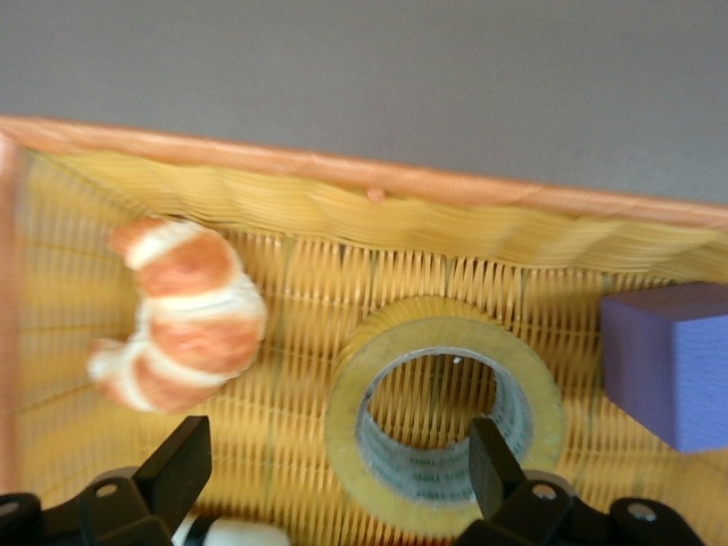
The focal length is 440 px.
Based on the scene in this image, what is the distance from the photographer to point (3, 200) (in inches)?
7.20

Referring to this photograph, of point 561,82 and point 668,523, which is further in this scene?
point 561,82

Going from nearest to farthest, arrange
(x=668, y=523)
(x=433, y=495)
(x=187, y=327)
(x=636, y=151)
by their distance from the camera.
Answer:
(x=668, y=523)
(x=187, y=327)
(x=433, y=495)
(x=636, y=151)

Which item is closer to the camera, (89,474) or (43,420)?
(43,420)

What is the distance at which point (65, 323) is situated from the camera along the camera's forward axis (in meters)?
0.214

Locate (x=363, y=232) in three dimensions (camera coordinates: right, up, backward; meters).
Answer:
(-0.002, 0.023, -0.228)

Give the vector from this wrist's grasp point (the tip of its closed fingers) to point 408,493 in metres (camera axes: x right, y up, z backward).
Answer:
(0.031, -0.045, -0.054)

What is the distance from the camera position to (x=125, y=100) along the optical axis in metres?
0.235

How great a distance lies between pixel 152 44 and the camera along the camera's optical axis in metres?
0.232

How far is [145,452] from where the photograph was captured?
0.258 metres

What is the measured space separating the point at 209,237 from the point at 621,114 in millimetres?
227

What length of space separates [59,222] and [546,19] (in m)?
0.265

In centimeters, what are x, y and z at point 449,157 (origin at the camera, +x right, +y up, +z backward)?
(4.5, 6.6, -24.1)

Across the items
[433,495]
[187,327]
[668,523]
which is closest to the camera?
[668,523]

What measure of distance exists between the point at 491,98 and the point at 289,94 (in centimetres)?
10.9

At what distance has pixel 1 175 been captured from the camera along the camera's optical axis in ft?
0.594

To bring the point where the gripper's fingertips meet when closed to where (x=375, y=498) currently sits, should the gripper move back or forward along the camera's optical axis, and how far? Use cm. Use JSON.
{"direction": "forward", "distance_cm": 5.0}

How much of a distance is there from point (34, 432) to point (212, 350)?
0.098m

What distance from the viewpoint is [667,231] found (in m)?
0.190

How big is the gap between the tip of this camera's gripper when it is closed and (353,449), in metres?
0.050

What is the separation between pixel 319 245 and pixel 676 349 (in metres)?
0.177

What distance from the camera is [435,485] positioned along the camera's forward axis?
0.752 ft

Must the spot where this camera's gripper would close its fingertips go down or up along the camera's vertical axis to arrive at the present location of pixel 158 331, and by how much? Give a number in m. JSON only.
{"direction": "up", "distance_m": 0.038}

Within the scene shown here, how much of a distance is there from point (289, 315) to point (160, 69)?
14.9 centimetres

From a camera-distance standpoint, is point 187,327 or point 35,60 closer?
point 187,327

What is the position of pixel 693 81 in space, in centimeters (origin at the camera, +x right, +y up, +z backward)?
(17.7, 10.7, -23.7)

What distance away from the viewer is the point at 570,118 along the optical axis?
239mm
